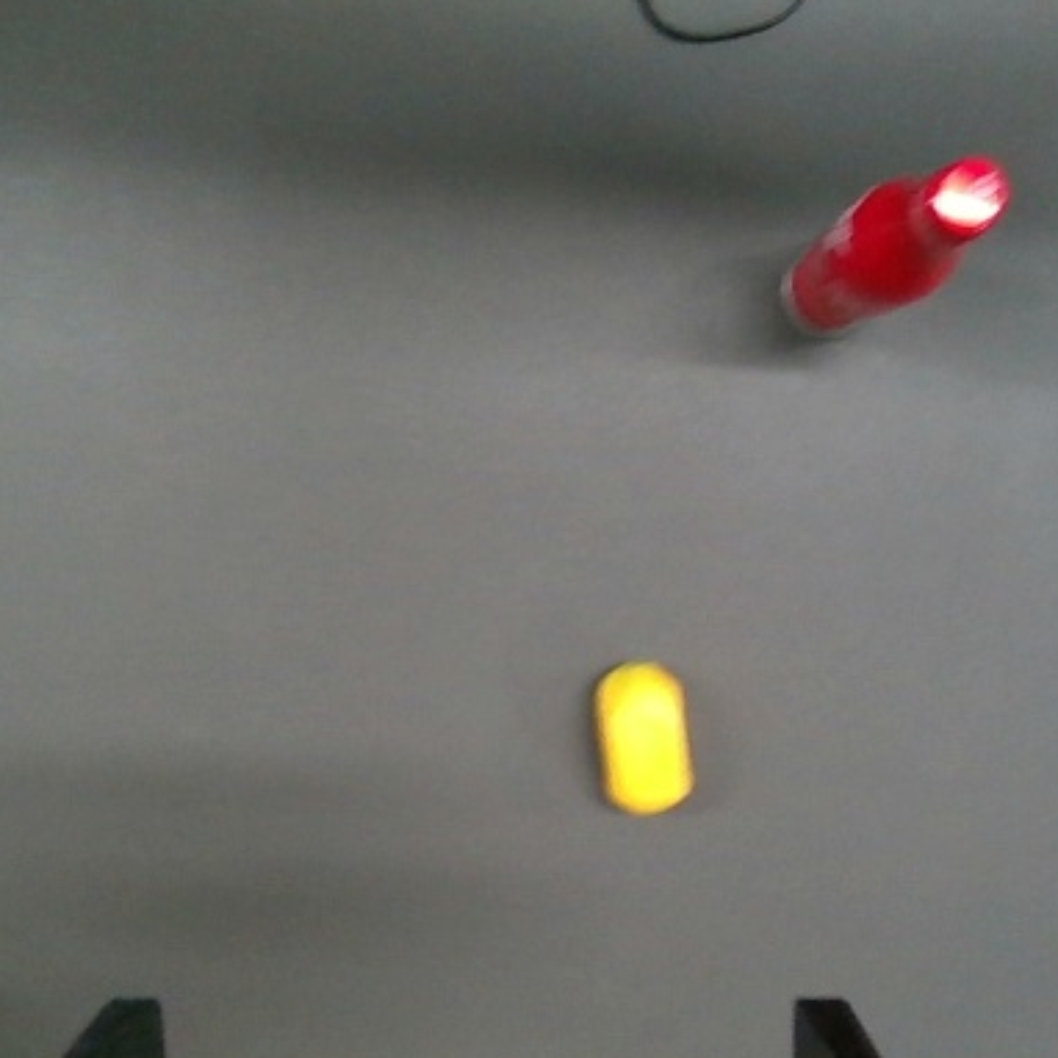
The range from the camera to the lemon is 0.554 meters.
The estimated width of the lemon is 0.051 meters.
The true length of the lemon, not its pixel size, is 0.082 meters.
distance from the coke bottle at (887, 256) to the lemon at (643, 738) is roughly 0.254 meters
